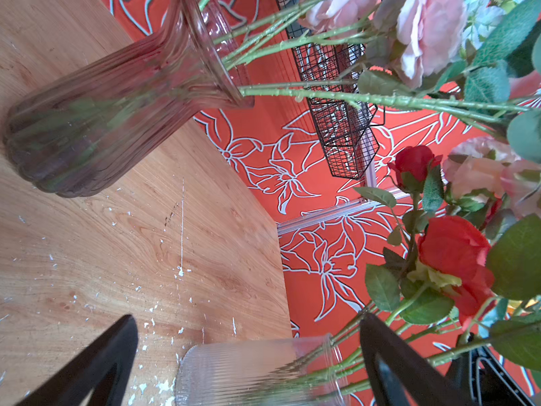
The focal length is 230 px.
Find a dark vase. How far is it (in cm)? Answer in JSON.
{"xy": [87, 126], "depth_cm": 18.6}
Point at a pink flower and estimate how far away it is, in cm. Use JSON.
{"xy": [333, 14], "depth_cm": 19.6}
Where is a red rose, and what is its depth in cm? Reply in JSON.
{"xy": [454, 247], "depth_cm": 22.3}
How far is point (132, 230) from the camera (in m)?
0.304
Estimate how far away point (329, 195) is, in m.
0.886
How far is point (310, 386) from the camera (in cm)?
24.2
